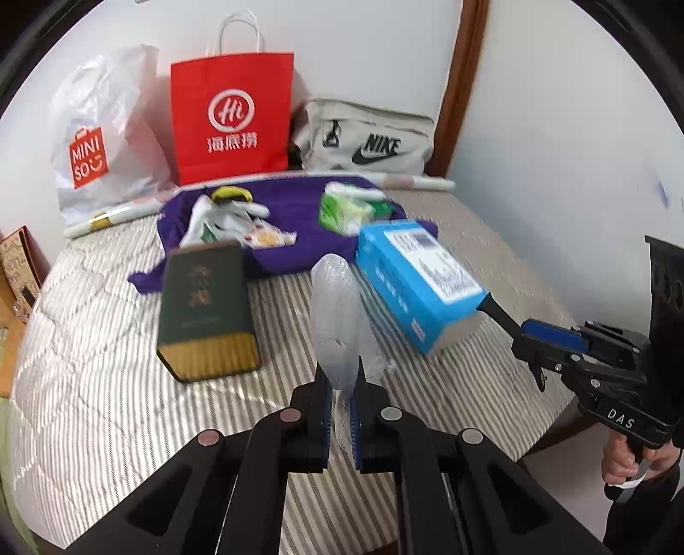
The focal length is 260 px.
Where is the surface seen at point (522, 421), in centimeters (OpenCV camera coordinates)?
(20.1, 13.7, 21.0)

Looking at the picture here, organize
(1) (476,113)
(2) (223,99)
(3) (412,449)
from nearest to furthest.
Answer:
(3) (412,449)
(2) (223,99)
(1) (476,113)

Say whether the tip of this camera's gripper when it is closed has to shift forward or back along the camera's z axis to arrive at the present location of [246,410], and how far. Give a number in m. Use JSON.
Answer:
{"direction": "forward", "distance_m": 0.063}

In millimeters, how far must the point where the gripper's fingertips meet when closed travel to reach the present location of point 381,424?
58

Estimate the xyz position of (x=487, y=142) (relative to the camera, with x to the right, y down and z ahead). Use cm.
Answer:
(41.6, -42.9, 55.2)

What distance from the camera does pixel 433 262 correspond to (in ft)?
0.88

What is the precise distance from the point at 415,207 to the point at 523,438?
0.45 meters

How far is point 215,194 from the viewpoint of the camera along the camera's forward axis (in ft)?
1.22

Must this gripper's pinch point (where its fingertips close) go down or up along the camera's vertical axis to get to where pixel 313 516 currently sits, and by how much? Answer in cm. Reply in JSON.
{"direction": "down", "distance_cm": 12.7}

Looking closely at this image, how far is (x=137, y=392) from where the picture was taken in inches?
7.01

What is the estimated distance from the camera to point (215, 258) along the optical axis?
0.22 meters

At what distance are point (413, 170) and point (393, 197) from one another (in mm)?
115

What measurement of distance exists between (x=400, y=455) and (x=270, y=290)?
0.25m

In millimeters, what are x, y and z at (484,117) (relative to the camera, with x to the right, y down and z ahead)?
(411, -503, 523)

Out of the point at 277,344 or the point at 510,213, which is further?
the point at 510,213

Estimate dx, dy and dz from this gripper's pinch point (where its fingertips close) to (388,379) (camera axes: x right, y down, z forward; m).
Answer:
(0.047, 0.043, 0.101)

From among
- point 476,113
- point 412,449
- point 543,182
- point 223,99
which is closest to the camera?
point 412,449

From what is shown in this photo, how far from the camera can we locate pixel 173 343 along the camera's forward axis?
0.16 m

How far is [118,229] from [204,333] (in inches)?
14.56

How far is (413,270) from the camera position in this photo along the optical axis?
25.3 cm

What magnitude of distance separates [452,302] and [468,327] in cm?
4.4

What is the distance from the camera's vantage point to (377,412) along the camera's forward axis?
8.1cm

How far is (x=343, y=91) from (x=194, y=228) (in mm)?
514

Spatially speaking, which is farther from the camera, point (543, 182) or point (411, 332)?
point (543, 182)

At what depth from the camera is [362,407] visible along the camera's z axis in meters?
0.08

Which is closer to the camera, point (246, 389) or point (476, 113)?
point (246, 389)

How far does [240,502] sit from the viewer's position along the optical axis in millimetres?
43
